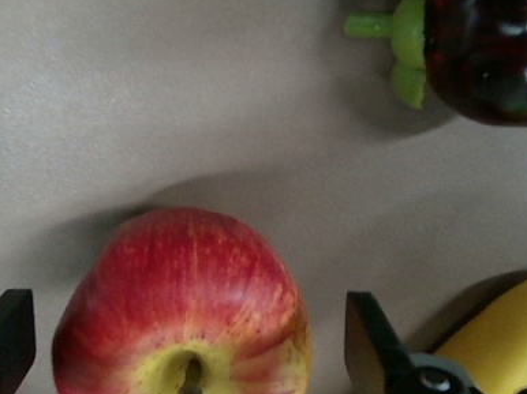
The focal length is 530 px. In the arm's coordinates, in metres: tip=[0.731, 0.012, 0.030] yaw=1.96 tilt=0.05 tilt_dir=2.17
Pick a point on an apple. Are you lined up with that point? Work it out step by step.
Apple: pixel (180, 345)
Where the gripper would land: (189, 320)
Gap right in the image ≈ -0.002 m
Gap up in the image ≈ 0.007 m (measured in the arm's xy plane; from this camera angle, the point appears below the landing spot)
Image right, in the arm's axes = (cos(yaw), sin(yaw)) = (cos(1.96), sin(1.96)) = (-0.379, 0.925)
Image up, in the arm's axes = (-sin(yaw), cos(yaw)) = (-0.925, -0.379)
Move = gap right · image right + gap up · image up = -0.002 · (-0.379, 0.925) + 0.007 · (-0.925, -0.379) = (-0.006, -0.005) m
New position = tip + move = (0.731, 0.012) + (-0.006, -0.005) = (0.725, 0.007) m
Distance to move = √((-0.006)² + (-0.005)²) = 0.008 m
Lined up (within 0.02 m)? 0.008 < 0.02, so yes
